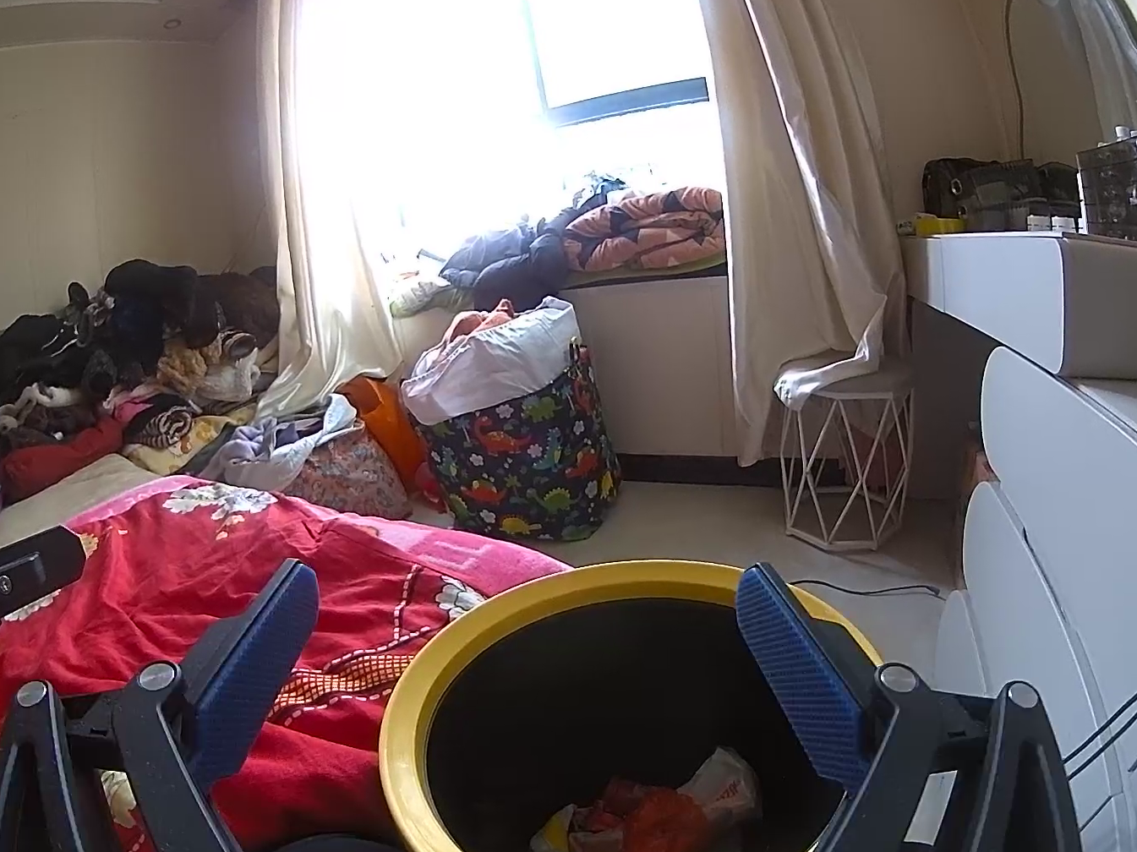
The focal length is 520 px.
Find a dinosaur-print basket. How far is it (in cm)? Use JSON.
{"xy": [529, 464], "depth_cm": 129.6}
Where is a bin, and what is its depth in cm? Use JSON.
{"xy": [595, 674], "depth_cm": 33.4}
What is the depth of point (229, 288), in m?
1.794
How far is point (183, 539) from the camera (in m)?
0.514
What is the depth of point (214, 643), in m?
0.076
